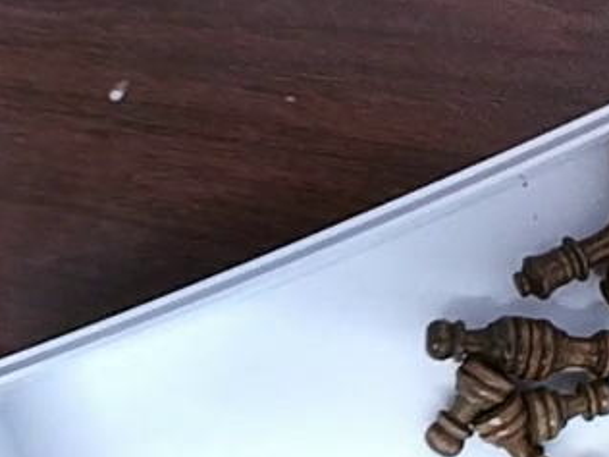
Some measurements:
Say the depth of the spot at pixel (x=259, y=161). Use a full sentence.
In camera coordinates, the spot at pixel (x=259, y=161) has a depth of 19.1 centimetres.
What distance separates the spot at pixel (x=529, y=245) from the camera? Use a full sentence.
The camera's distance to the spot at pixel (x=529, y=245) comes out to 17.9 centimetres.
From the camera's point of view, is the spot at pixel (x=297, y=365) more than 10 centimetres away?
yes
